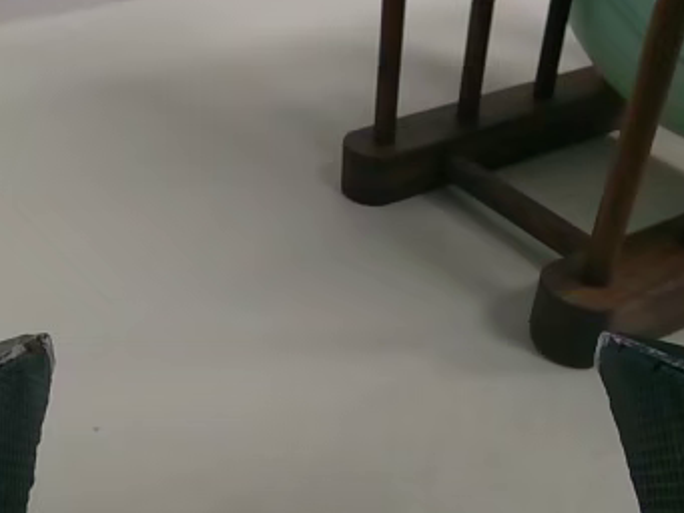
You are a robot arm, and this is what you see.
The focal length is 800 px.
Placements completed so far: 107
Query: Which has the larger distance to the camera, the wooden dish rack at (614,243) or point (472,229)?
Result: Looks like point (472,229).
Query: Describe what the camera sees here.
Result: A dark brown rack with upright rods stands on a pale, plain surface at the upper right, with a smooth light green object partly visible in it. Two dark, textured gripper fingers show at the lower left and lower right edges. The rest of the surface is mostly empty.
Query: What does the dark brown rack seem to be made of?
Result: Dark stained wood
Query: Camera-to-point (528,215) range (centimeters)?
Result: It's 24.4 cm away.
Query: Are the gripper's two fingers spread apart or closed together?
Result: The two fingers are spread apart.
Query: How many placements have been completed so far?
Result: So far, 107 placements have been completed.
